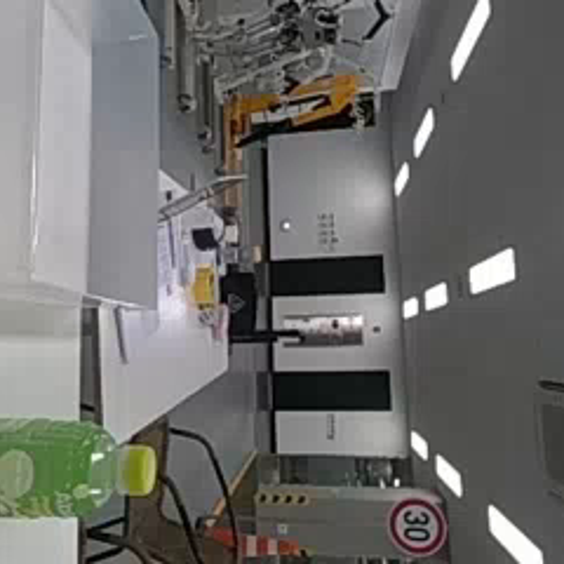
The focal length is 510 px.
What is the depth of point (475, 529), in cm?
550.7
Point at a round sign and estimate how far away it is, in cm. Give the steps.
Location: (419, 527)
Opposite edges: (388, 527), (447, 527)
Apparent size = 447 - 388 = 59 px
Actual size ≈ 48.2 cm
Depth = focal length · actual size / apparent size = 510 · 48.2 / 59 = 416.6 cm
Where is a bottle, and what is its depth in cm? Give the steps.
Location: (57, 464)
Opposite edges: (37, 419), (37, 518)
Apparent size = 518 - 419 = 99 px
Actual size ≈ 6.1 cm
Depth = focal length · actual size / apparent size = 510 · 6.1 / 99 = 31.4 cm
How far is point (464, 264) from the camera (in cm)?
576.0
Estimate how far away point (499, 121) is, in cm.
459.7
